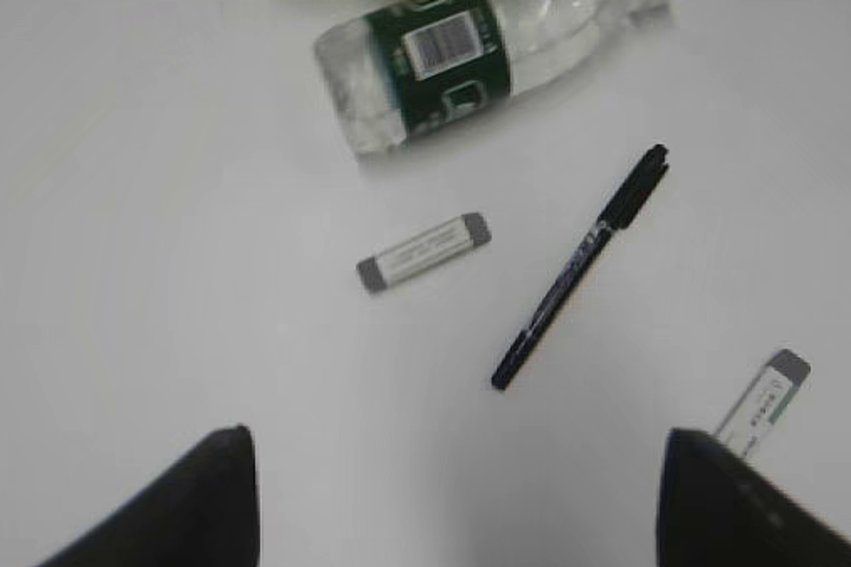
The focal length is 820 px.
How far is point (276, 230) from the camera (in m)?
0.40
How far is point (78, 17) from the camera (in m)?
0.43
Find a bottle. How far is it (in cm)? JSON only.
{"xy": [428, 61], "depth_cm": 36.2}
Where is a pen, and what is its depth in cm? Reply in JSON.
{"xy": [648, 171], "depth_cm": 39.6}
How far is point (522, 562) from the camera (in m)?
0.37
